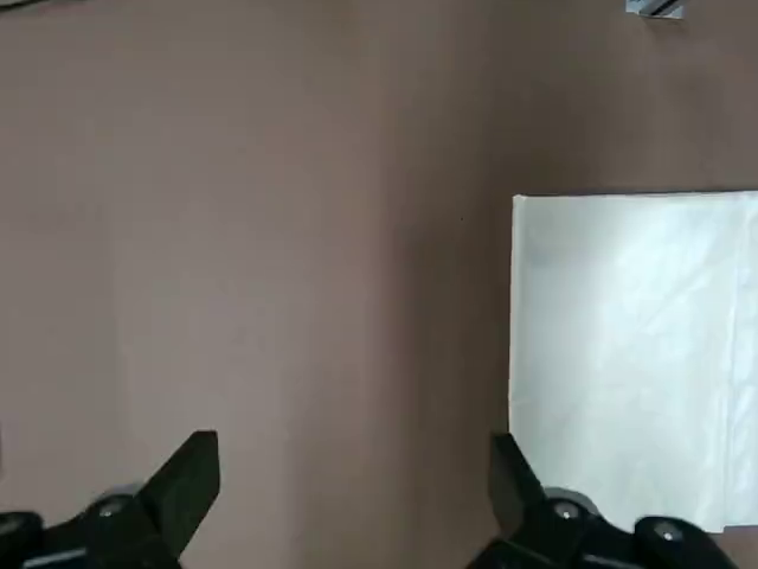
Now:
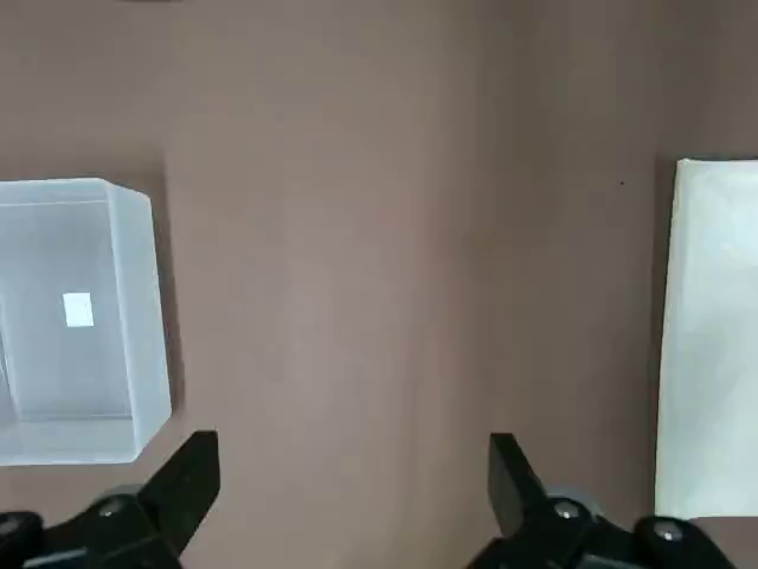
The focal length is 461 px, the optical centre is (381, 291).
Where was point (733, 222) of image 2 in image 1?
[568, 256]
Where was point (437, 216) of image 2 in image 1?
[278, 252]
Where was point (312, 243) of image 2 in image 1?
[144, 282]
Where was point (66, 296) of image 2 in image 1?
out of view
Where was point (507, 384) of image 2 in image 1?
[359, 423]
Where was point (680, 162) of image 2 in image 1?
[515, 198]
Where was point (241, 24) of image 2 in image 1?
[55, 47]
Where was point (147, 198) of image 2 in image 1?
out of view
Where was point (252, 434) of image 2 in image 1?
[84, 491]
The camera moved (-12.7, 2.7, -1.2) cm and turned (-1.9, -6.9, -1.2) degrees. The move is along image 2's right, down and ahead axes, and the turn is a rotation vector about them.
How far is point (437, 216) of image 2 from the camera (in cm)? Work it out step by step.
Same point in image 1: (278, 252)
Lens distortion: small
Corrected for the turn = (278, 252) rotated by (1.9, 6.9, 1.2) degrees = (336, 236)
Disparity in x = 336 − 437 = -101 px
Pixels from centre = 336 − 381 = -45 px
Depth = (focal length × move right − pixels from centre × move ahead) ÷ disparity = (461 × (-12.7) − (-45) × (-1.2)) ÷ (-101) = (-5854.7 − 54) ÷ (-101) = -5908.7 ÷ (-101) = 58.5 cm
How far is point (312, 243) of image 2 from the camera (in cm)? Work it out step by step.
Same point in image 1: (144, 282)
Lens distortion: small
Corrected for the turn = (144, 282) rotated by (1.9, 6.9, 1.2) degrees = (211, 263)
Disparity in x = 211 − 312 = -101 px
Pixels from centre = 211 − 381 = -170 px
Depth = (focal length × move right − pixels from centre × move ahead) ÷ disparity = (461 × (-12.7) − (-170) × (-1.2)) ÷ (-101) = (-5854.7 − 204) ÷ (-101) = -6058.7 ÷ (-101) = 60.0 cm
